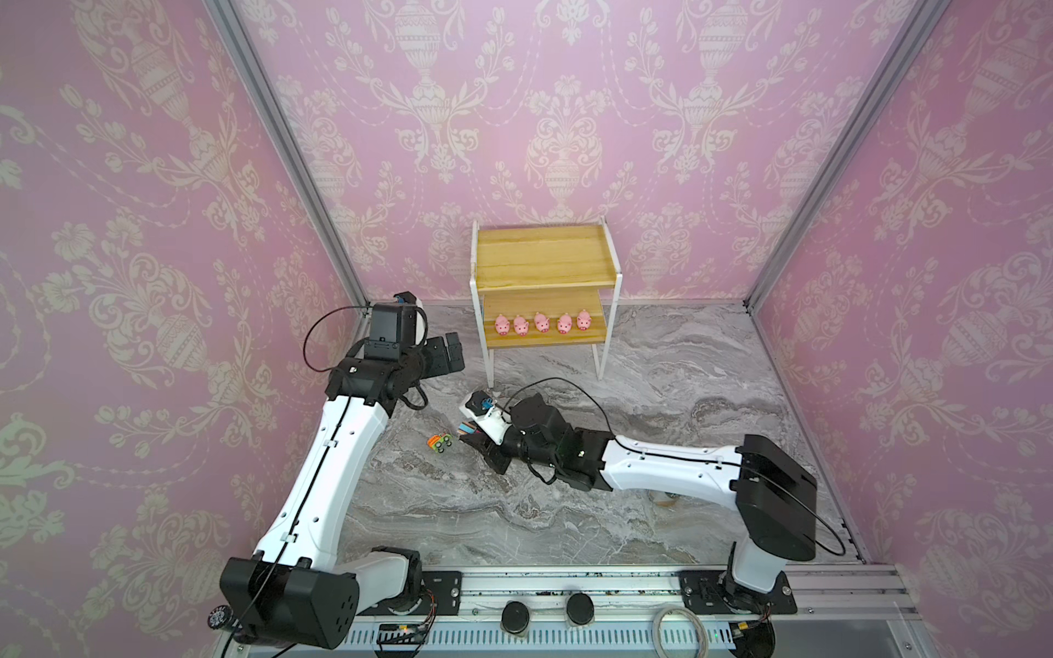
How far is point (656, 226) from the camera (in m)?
1.068
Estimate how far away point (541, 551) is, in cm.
80.5
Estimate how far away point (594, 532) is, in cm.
82.5
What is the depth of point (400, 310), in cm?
56.1
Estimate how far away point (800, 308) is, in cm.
106.9
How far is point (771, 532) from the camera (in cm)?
45.4
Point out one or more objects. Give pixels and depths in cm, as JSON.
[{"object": "orange green toy truck", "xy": [437, 443], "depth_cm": 92.3}, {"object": "wooden two-tier shelf white frame", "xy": [532, 287], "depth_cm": 79.7}, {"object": "aluminium base rail", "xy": [618, 590], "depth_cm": 77.1}]
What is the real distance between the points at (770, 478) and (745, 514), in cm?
8.2
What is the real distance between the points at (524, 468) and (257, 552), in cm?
57.7
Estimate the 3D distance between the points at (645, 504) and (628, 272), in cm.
63.8
